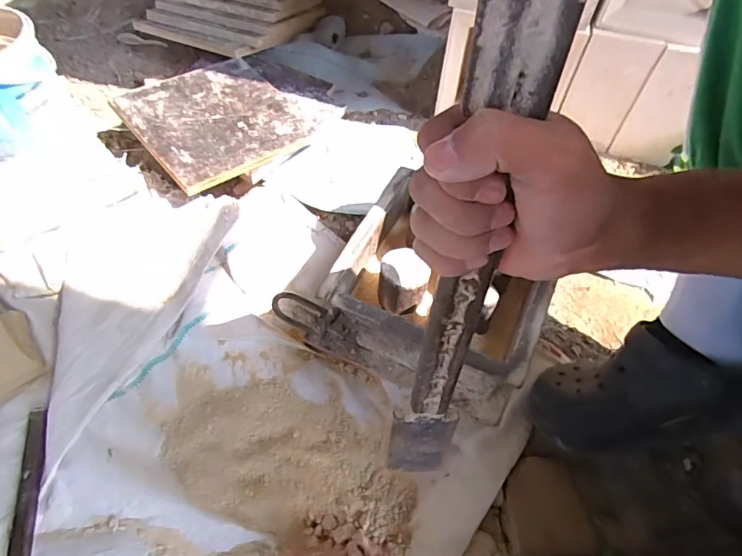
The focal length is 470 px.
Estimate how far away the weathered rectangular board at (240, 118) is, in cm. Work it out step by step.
Edge pixels: (147, 152), (322, 82)
Actual size ≈ 31.6 cm
Apparent size = √((322 − 147)² + (152 − 82)²) = 188 px
Depth = focal length × actual size / apparent size = 470 × 31.6 / 188 = 79.0 cm
